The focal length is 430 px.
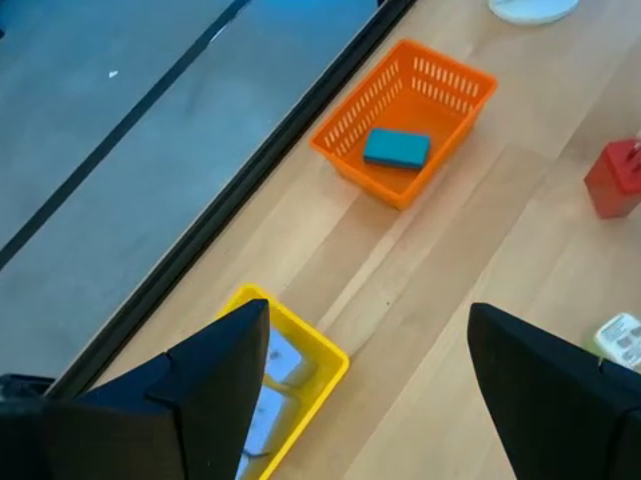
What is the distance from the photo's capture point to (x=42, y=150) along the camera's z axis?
183.1 centimetres

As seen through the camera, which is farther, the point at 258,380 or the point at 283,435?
the point at 283,435

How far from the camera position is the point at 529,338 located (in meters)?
0.08

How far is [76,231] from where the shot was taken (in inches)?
63.55

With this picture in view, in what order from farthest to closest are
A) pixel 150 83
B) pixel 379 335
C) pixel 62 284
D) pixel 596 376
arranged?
pixel 150 83 → pixel 62 284 → pixel 379 335 → pixel 596 376

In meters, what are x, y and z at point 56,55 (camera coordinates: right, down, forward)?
(-1.260, -0.883, 2.072)

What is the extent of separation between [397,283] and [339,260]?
60mm

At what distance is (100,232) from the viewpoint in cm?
158.7

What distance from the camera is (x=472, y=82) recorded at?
40.9 centimetres

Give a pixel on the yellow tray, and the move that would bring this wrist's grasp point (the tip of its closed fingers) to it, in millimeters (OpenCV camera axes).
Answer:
[297,380], offset (-31, 96, 246)

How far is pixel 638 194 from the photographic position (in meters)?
0.34

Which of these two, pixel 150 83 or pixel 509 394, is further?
pixel 150 83

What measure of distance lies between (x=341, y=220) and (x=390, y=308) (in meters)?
0.10

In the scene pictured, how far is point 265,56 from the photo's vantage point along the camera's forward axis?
178.1cm

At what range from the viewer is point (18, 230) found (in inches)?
66.09

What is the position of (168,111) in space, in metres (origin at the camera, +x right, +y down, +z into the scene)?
(-0.617, -0.524, 1.769)

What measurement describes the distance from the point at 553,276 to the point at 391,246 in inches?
5.64

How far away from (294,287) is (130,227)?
133.3 cm

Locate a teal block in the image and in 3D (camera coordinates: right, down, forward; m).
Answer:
(397, 147), at (0.076, -0.092, 0.429)
